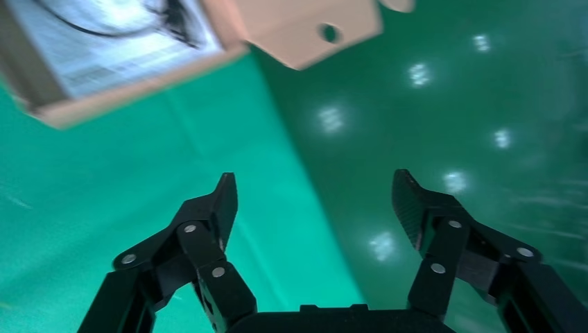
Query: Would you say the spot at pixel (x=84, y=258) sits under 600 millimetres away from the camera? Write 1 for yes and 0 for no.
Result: 1
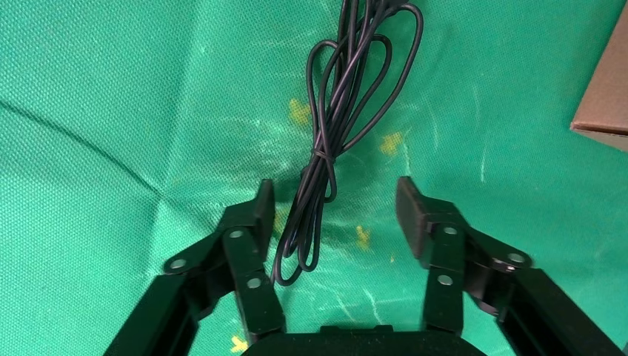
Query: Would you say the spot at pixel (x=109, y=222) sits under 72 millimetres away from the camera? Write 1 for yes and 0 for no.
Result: 0
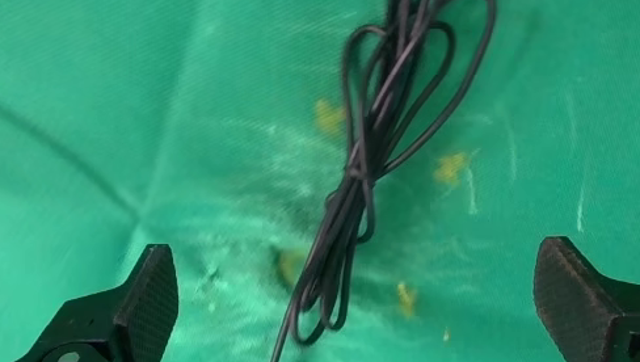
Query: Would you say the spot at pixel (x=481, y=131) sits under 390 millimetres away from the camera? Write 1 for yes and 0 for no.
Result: 1
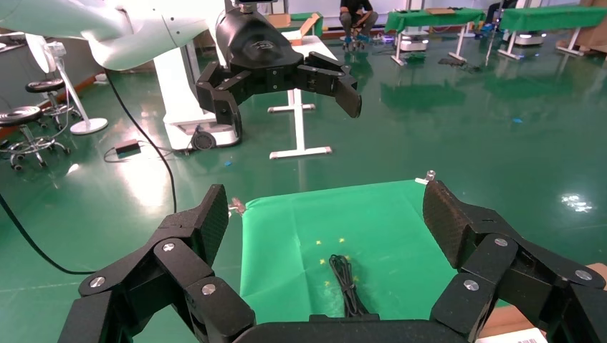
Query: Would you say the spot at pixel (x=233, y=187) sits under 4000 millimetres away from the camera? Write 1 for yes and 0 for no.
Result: 1
